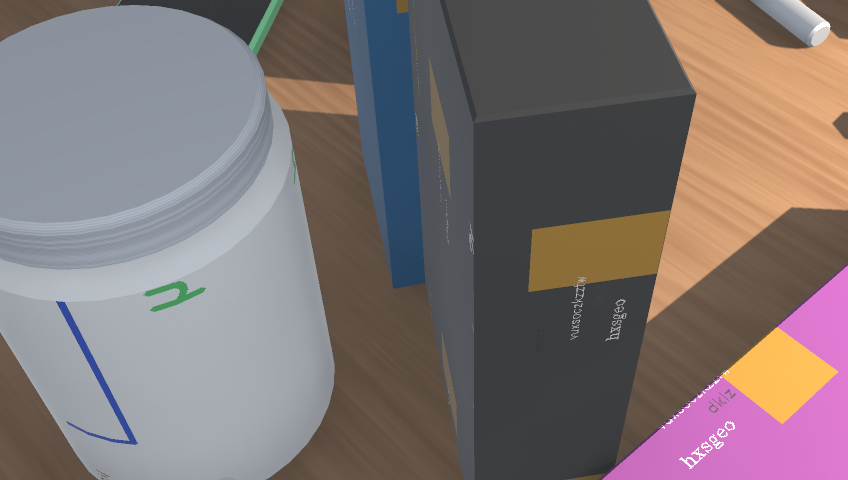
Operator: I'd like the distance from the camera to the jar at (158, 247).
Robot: 0.215 meters
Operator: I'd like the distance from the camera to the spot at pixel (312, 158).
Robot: 0.395 meters
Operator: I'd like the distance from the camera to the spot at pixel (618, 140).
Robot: 0.174 meters
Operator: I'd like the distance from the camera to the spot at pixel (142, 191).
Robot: 0.210 meters
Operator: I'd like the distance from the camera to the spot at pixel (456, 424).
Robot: 0.296 meters
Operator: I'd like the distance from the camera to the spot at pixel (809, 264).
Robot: 0.349 meters
